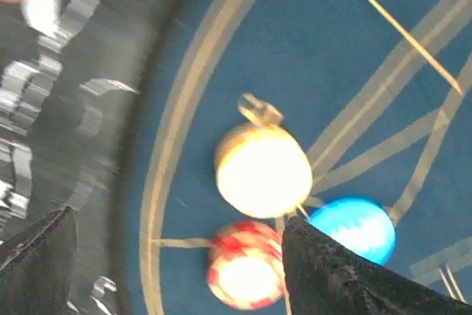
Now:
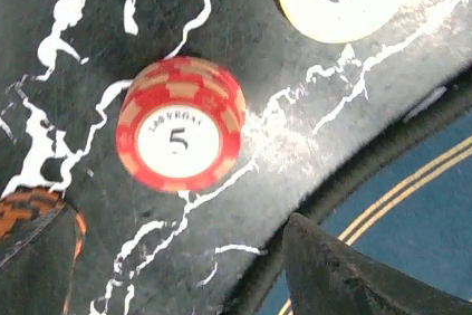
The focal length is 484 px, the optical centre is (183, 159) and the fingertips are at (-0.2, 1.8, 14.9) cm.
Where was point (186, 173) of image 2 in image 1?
out of view
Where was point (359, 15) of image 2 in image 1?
out of view
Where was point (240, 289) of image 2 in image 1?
[128, 139]
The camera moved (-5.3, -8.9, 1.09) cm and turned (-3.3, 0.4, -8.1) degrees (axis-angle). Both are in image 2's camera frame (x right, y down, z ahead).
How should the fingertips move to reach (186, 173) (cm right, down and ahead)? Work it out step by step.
In image 1: out of view, so can't triangulate
Depth by eye ≈ 15.3 cm
Right of the camera = (x − centre x) × depth / focal length = (186 − 183) × 15.3 / 484 = 0.1 cm
Down from the camera = (y − centre y) × depth / focal length = (173 − 159) × 15.3 / 484 = 0.4 cm
From the fingertips = (right, down, depth) − fingertips = (0.1, 0.4, 15.3) − (-0.2, 1.8, 14.9) = (0.3, -1.4, 0.4) cm
Between the fingers? maybe
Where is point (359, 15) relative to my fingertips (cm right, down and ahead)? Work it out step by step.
In image 1: out of view, so can't triangulate
Depth by eye ≈ 14.8 cm
Right of the camera = (x − centre x) × depth / focal length = (359 − 183) × 14.8 / 484 = 5.4 cm
Down from the camera = (y − centre y) × depth / focal length = (15 − 159) × 14.8 / 484 = -4.4 cm
From the fingertips = (right, down, depth) − fingertips = (5.4, -4.4, 14.8) − (-0.2, 1.8, 14.9) = (5.6, -6.2, -0.1) cm
Between the fingers? no
